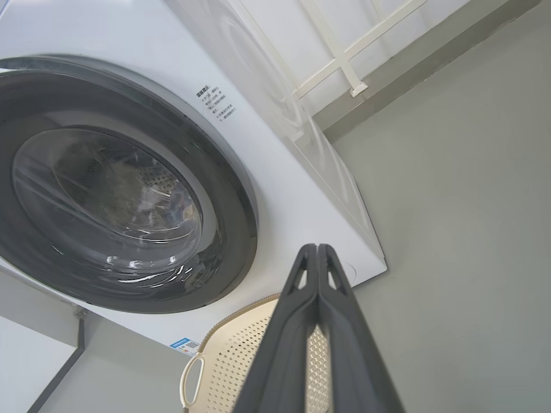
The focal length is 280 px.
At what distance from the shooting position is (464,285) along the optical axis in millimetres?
435

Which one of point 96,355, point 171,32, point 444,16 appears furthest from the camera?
point 96,355

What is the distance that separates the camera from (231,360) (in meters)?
0.639

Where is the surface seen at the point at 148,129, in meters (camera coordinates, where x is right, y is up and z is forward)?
(-0.156, 0.095, 0.366)

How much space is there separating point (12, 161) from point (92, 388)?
1.082 m

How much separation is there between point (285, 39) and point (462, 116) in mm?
666

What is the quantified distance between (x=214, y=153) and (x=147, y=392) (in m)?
0.875

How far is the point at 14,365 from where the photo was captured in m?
1.331

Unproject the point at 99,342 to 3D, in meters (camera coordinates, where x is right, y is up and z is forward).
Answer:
(-0.813, -0.630, 1.372)

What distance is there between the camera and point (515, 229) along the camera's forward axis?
1.414 ft

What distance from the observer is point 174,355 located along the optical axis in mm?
915

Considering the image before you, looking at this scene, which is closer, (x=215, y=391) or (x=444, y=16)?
(x=215, y=391)

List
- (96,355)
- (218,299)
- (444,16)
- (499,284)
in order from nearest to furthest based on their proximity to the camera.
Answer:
(499,284)
(218,299)
(444,16)
(96,355)

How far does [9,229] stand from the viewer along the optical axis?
0.487m

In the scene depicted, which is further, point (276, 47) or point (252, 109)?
point (276, 47)

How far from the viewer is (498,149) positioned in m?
0.564

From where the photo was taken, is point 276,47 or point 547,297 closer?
point 547,297

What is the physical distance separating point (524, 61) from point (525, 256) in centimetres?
64.9

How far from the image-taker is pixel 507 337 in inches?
13.63

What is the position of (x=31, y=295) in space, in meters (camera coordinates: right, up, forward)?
(-1.185, -0.436, 1.460)

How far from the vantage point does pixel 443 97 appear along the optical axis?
851mm

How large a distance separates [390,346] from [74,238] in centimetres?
59.2

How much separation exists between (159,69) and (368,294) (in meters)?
0.523
